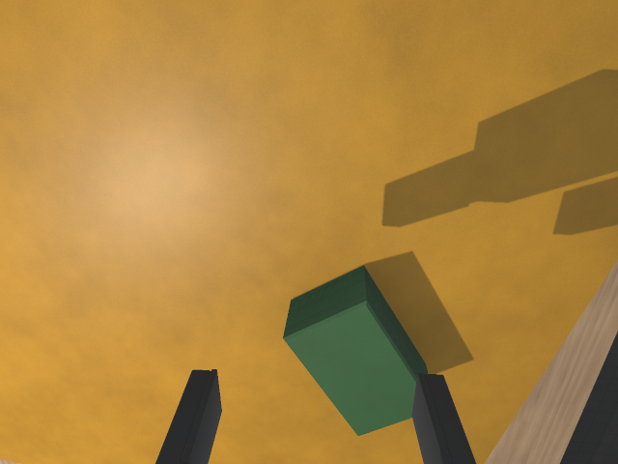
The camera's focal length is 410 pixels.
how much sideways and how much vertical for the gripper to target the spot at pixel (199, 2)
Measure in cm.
left: 5.9 centimetres, then up: 13.8 centimetres
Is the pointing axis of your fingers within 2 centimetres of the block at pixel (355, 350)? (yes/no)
no
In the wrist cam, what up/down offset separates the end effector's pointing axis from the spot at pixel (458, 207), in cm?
up: 3.5 centimetres
